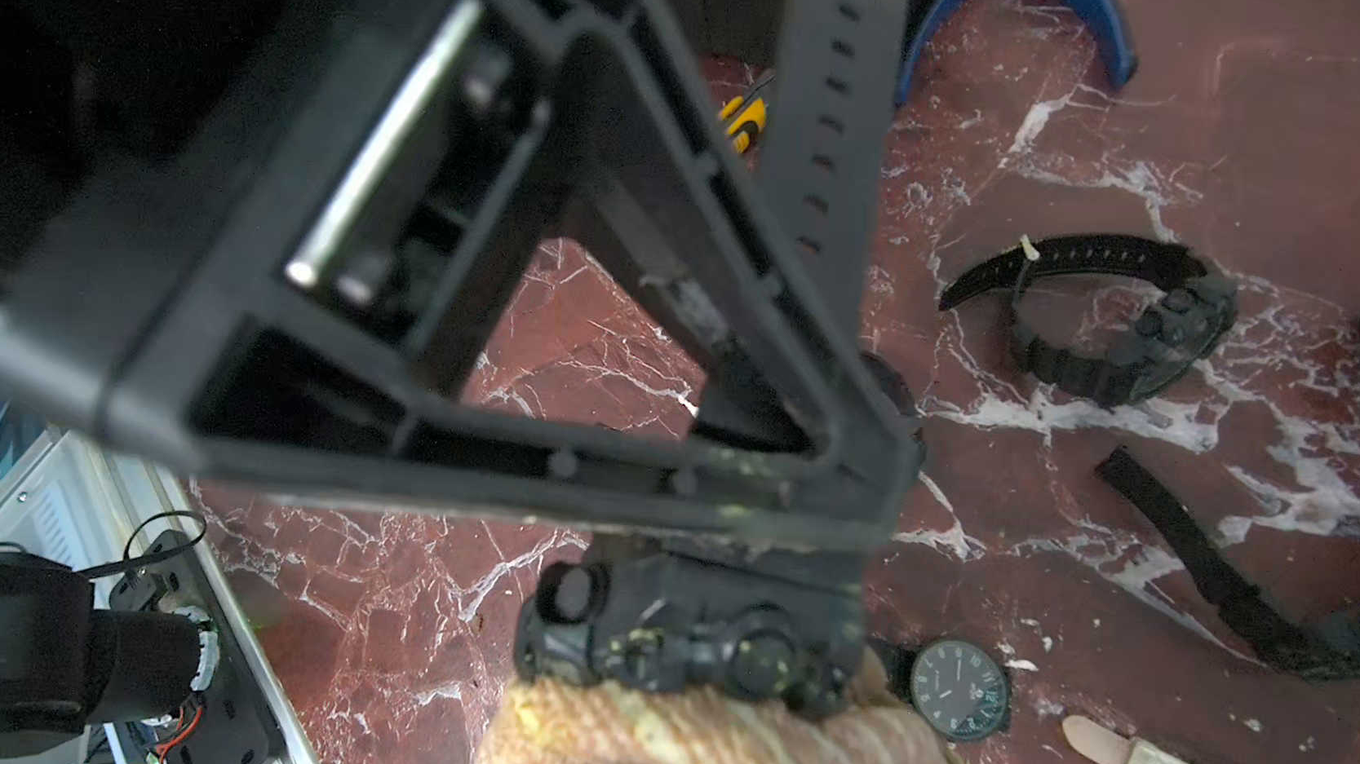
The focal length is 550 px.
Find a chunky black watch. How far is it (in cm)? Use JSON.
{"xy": [1176, 332], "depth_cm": 21.9}
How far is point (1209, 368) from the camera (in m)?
0.254
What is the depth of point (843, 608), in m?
0.077
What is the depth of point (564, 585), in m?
0.080
